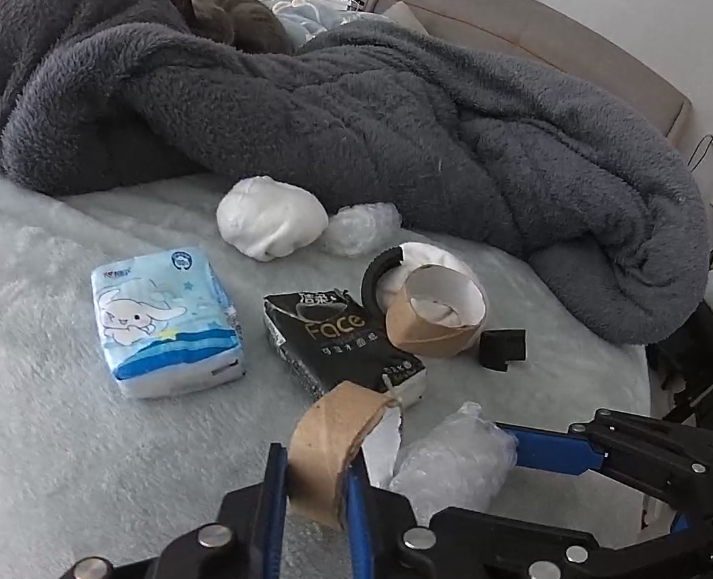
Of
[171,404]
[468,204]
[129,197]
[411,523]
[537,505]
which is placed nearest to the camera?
[411,523]

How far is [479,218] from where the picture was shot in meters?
0.39

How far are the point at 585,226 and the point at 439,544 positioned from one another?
14.12 inches

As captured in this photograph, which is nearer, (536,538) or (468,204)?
(536,538)

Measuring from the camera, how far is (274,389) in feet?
0.55

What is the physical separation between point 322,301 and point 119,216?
14.7 cm

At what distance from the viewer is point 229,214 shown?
0.768ft

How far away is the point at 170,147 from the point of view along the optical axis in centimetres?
27.3

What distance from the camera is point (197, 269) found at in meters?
0.19

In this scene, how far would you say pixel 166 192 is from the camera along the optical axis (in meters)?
0.28

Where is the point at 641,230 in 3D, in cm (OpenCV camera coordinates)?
(25.6, -6.3, 30.7)

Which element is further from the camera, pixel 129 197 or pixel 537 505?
pixel 129 197

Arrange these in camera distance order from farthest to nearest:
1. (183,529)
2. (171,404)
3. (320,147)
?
(320,147) → (171,404) → (183,529)

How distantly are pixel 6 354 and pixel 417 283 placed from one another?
194mm

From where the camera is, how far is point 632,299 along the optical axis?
1.052 ft

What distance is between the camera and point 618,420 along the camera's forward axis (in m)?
0.16

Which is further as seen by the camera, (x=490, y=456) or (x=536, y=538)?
(x=490, y=456)

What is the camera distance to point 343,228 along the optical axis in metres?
0.27

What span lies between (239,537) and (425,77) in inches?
19.54

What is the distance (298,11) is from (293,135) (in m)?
0.68

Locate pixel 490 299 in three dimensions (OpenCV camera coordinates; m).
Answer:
(0.104, 0.006, 0.313)

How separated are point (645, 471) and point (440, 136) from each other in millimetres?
322

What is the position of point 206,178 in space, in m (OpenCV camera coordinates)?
(-0.119, -0.094, 0.314)
